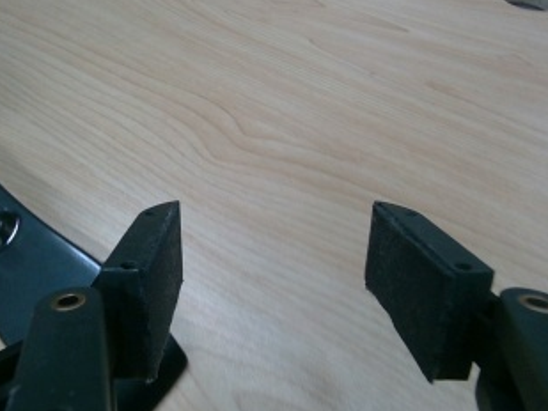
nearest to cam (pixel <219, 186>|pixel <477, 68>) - pixel <219, 186>
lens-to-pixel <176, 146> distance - 224 mm
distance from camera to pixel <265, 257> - 182 mm
